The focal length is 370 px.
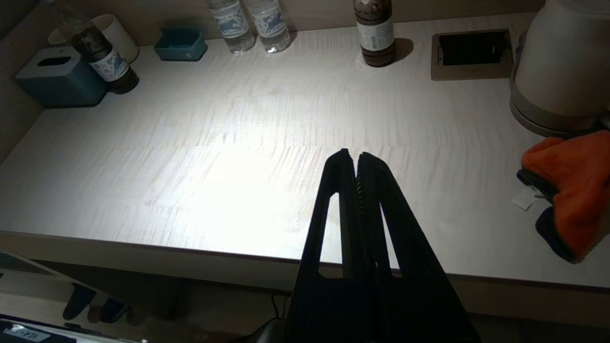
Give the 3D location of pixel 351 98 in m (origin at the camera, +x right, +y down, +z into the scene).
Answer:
(0.085, -0.132, 0.670)

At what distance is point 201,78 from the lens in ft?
2.729

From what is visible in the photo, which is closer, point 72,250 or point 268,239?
point 268,239

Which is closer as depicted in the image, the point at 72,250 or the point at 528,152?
the point at 528,152

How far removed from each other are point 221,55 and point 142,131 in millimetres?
244

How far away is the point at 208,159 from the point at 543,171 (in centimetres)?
53.0

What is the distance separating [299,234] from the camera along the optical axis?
535mm

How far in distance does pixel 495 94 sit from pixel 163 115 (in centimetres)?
63.8

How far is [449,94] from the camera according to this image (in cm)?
61.4

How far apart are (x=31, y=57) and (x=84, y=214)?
1.544 feet

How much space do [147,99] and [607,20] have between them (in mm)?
813

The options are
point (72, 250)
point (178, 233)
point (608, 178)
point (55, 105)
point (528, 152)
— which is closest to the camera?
point (608, 178)

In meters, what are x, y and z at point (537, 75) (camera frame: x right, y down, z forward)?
(0.307, -0.126, 0.467)

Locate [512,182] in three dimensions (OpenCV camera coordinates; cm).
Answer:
(28.8, 1.5, 49.2)

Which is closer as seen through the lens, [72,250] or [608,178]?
[608,178]

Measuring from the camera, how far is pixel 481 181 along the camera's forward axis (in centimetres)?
50.7

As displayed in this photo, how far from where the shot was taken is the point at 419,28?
0.728 metres

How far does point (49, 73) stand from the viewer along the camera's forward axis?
0.833m

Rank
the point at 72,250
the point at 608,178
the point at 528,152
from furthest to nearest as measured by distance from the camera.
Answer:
the point at 72,250 → the point at 528,152 → the point at 608,178

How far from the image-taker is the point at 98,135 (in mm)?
809

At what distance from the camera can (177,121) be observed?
0.765m

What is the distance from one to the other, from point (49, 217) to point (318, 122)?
524mm

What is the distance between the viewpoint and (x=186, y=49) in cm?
85.5
